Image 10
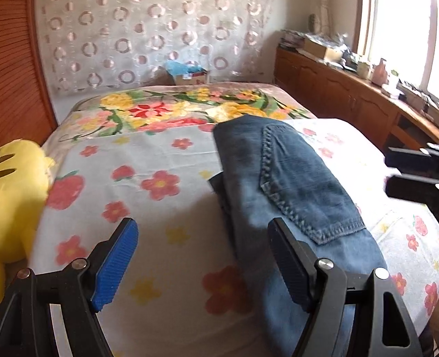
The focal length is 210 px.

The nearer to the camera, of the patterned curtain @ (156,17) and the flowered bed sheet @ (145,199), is the flowered bed sheet.
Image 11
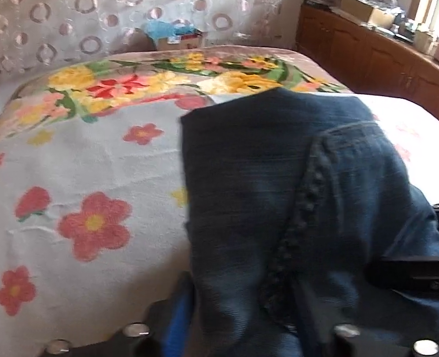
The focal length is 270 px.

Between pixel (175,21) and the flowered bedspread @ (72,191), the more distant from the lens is pixel (175,21).
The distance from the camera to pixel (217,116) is 4.8 inches.
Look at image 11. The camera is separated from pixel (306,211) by 4.3 inches.
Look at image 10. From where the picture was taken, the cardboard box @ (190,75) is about 66.3 inches away.
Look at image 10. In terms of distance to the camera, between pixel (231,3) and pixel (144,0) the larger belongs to pixel (231,3).
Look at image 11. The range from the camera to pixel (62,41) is 57.0 inches.
